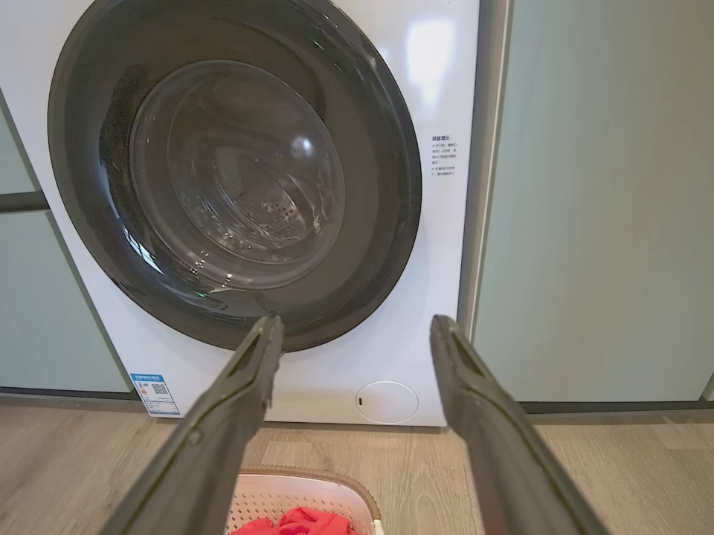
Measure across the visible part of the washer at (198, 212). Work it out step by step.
True size ≈ 59.3 cm
Edges: (53, 212), (463, 212)
Apparent size = 463 - 53 = 410 px
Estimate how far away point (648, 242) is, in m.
0.499
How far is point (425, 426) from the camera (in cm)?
71.1
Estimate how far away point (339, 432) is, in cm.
70.9
